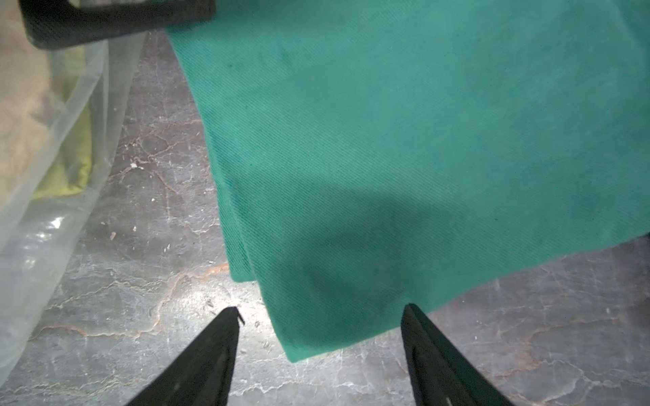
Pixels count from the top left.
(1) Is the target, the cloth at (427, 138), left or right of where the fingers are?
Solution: Right!
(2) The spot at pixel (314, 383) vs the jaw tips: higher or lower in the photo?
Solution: In the photo, the spot at pixel (314, 383) appears lower than the jaw tips.
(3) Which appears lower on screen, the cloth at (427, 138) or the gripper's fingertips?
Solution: The gripper's fingertips are lower in the photo.
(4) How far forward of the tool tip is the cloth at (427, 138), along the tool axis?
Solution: Roughly 6.9 cm ahead of the tips.
